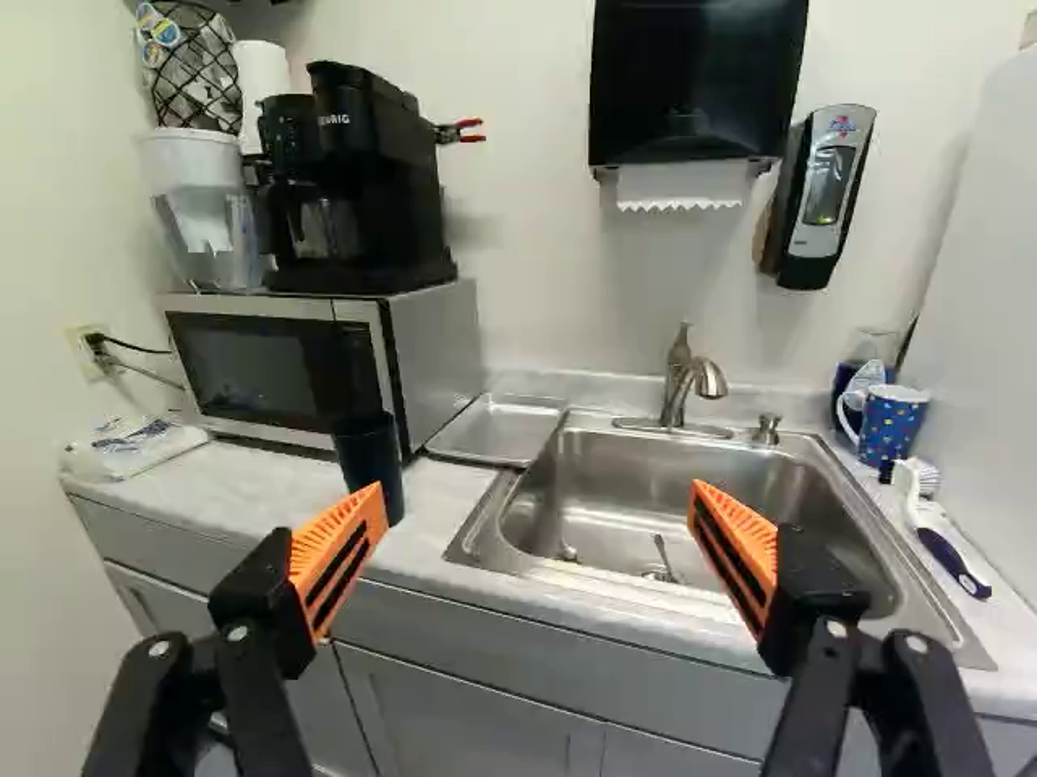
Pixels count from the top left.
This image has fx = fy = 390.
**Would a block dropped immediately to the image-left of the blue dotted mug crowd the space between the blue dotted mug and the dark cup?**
yes

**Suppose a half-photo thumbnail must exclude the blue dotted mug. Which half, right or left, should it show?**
left

